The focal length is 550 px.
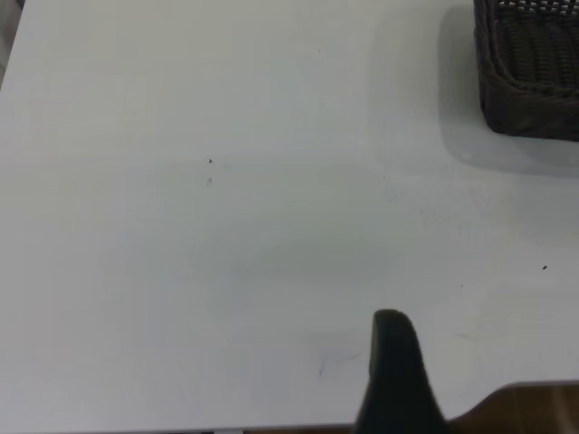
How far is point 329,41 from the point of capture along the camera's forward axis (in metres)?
0.566

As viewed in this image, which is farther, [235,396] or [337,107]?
[337,107]

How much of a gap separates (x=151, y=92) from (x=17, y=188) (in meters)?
0.152

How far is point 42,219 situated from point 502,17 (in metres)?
0.473

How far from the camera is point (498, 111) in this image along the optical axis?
0.469 metres

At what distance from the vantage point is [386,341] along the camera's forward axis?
10.7 cm

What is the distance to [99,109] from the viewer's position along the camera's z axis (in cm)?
53.9

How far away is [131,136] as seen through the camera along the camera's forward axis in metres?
0.523

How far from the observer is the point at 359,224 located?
475mm

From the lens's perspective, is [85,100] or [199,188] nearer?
[199,188]

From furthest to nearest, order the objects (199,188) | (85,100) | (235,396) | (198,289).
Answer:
(85,100)
(199,188)
(198,289)
(235,396)

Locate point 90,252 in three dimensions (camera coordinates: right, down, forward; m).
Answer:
(-0.174, 0.025, 0.473)

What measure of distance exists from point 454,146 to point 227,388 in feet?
0.949

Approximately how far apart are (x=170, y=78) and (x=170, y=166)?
0.340 feet

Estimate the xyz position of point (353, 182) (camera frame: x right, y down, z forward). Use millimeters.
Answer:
(51, -37, 494)

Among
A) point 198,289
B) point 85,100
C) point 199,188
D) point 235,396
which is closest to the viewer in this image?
point 235,396

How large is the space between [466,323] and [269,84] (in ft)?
0.949

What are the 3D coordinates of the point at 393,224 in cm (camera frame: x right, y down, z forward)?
(8.4, 0.1, 47.4)

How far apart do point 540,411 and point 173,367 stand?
0.274 meters

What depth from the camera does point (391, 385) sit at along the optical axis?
9.3 centimetres

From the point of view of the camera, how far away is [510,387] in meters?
0.415

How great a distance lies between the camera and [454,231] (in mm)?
470

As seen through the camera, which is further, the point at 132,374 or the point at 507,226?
the point at 507,226
